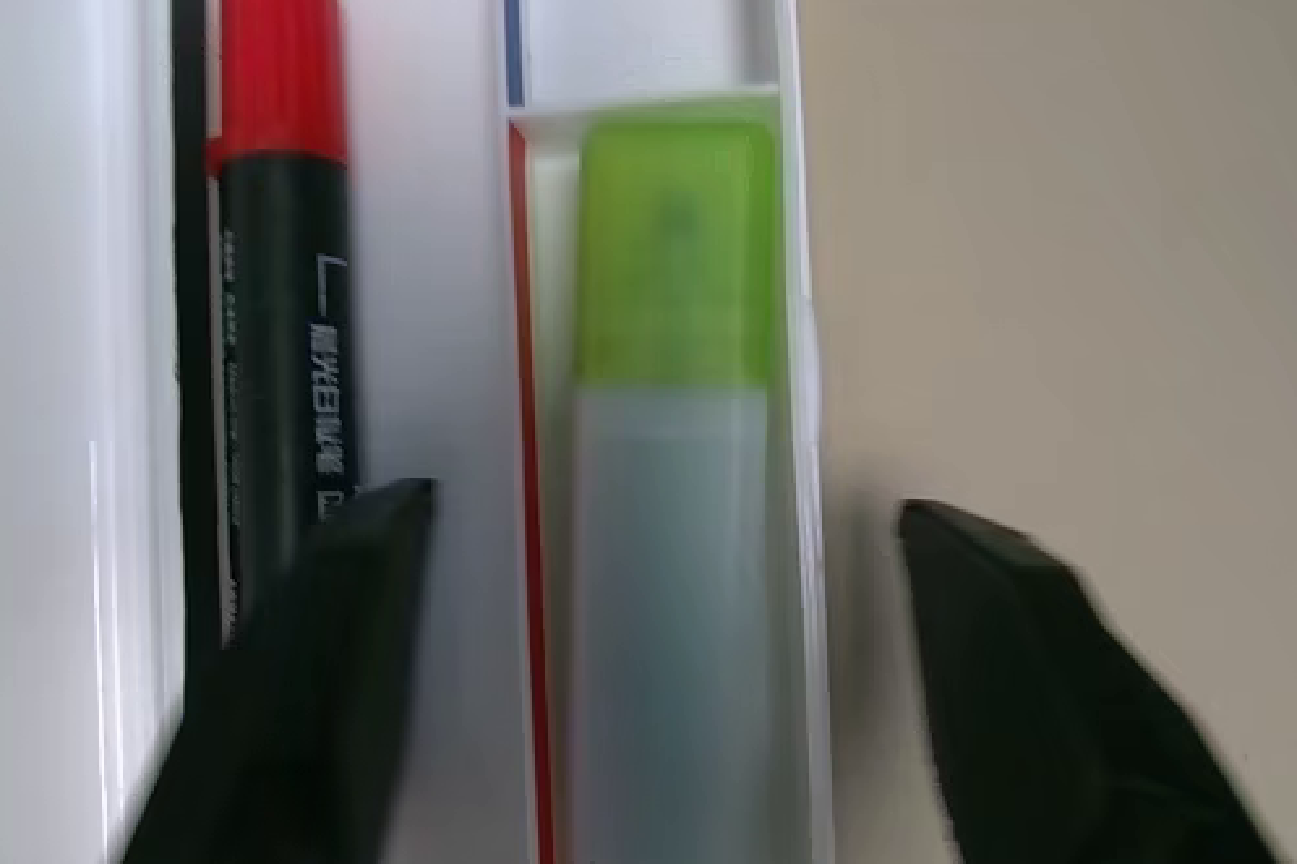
The photo shows the red cap at column 280, row 19, relative to the green cap at column 677, row 293, on the left.
The vertical direction in the picture that takes the red cap at column 280, row 19 to the green cap at column 677, row 293 is down.
